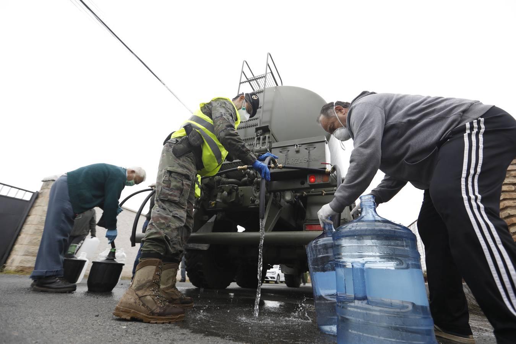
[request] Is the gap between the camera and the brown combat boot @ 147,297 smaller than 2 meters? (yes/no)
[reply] Yes
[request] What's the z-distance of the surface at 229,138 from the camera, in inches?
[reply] The surface at 229,138 sits about 64.1 inches away.
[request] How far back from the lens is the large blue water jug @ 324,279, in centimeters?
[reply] Maybe 139.7 centimeters.
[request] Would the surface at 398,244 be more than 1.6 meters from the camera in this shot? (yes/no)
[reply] No
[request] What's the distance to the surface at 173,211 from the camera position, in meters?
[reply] Around 1.507 meters.
